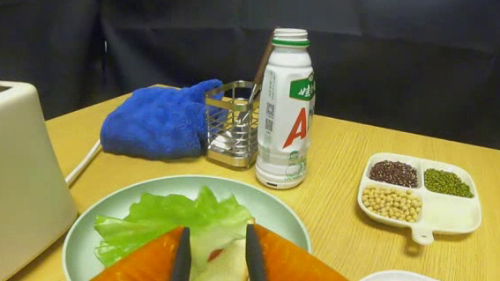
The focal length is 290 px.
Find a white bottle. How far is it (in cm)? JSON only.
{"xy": [289, 75], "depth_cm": 29.2}
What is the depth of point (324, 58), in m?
0.627
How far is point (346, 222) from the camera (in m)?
0.268
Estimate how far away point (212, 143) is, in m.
0.417
